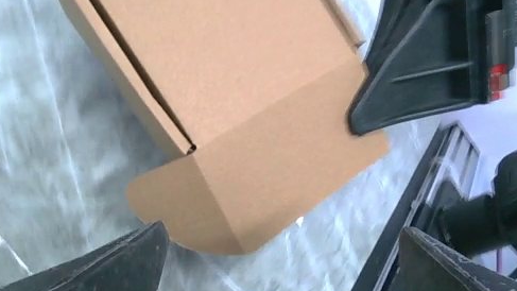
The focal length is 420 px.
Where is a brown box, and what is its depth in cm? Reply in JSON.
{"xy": [217, 28], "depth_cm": 18.9}
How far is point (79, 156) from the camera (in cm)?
22.5
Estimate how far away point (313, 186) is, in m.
0.214
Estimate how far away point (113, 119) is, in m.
0.249
